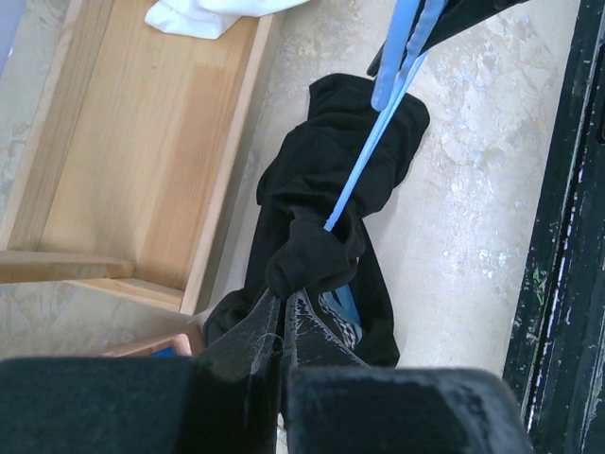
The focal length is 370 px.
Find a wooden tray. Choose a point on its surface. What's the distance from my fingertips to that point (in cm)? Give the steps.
Where the fingertips would meet: at (286, 292), depth ≈ 14.8 cm
Wooden tray: at (129, 175), depth ≈ 45.3 cm
Forward = object depth - fingertip depth = 45.3 - 14.8 = 30.5 cm
Right of the fingertips ≈ -21.3 cm
Down from the fingertips ≈ -9.3 cm
Distance = √(forward² + right² + down²) = √(30.5² + (-21.3)² + (-9.3)²) = 38.3 cm
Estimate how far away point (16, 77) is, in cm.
47.2
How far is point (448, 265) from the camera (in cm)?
44.3
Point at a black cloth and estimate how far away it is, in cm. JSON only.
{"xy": [295, 255], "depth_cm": 13.9}
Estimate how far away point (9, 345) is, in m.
0.44
